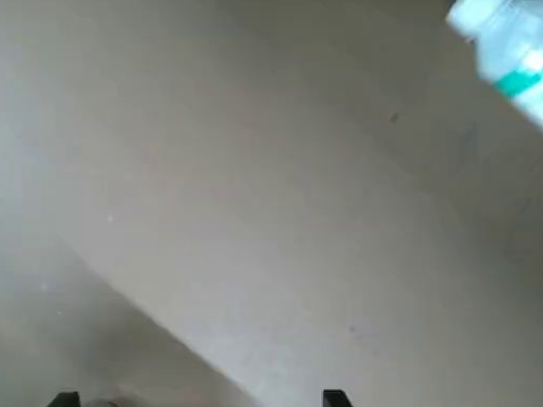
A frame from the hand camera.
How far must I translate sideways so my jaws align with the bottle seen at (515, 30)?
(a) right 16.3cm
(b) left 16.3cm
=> a
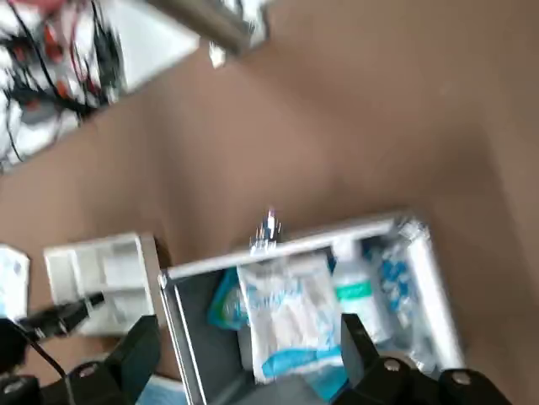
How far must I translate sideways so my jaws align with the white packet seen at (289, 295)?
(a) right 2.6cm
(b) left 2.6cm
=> a
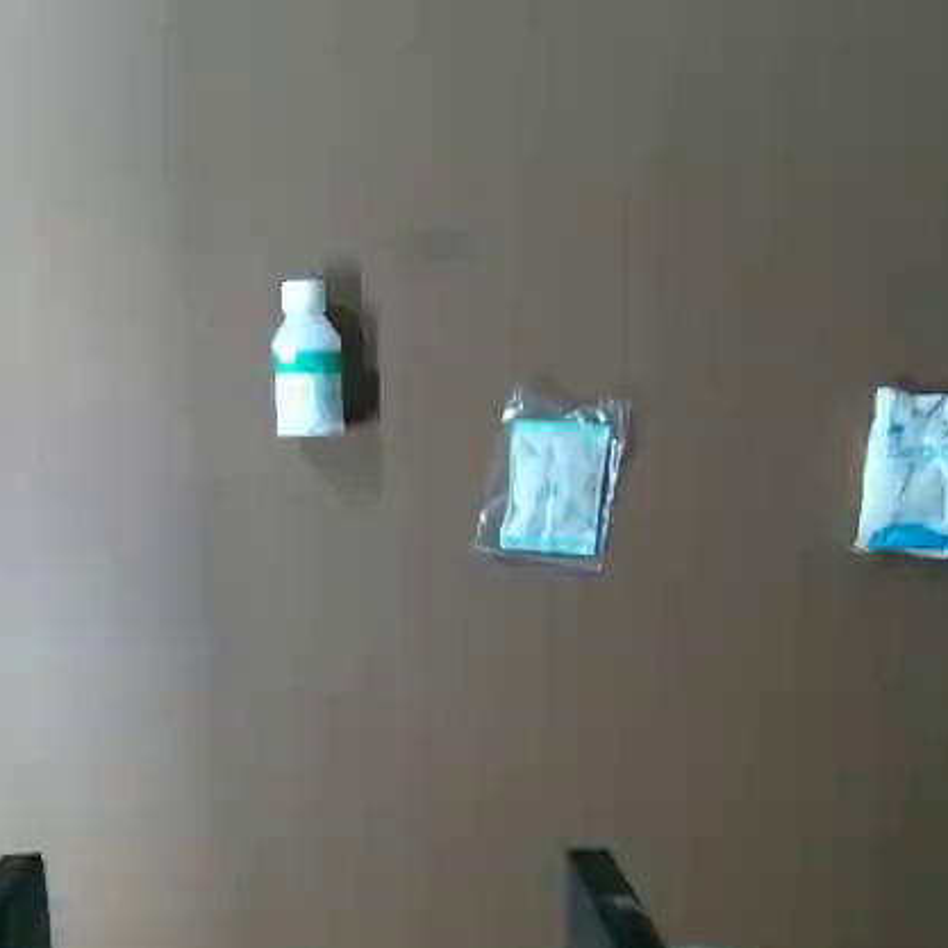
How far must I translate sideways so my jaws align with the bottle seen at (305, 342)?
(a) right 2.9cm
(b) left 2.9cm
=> b
